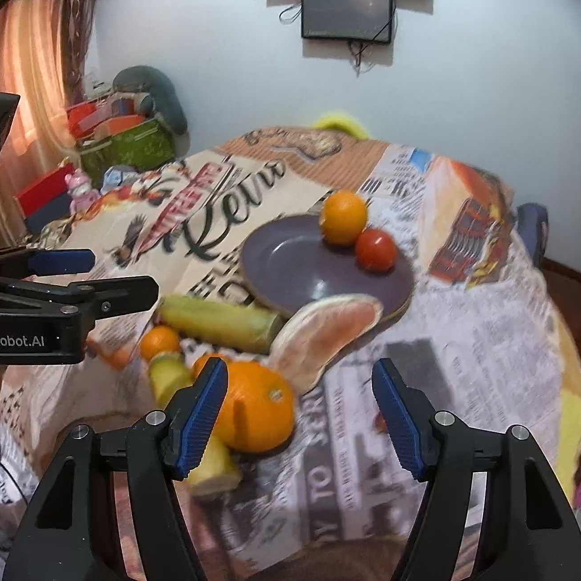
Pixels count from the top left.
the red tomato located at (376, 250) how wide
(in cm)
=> 5.1
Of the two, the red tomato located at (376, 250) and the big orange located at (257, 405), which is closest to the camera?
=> big orange
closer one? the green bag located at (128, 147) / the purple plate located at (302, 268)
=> purple plate
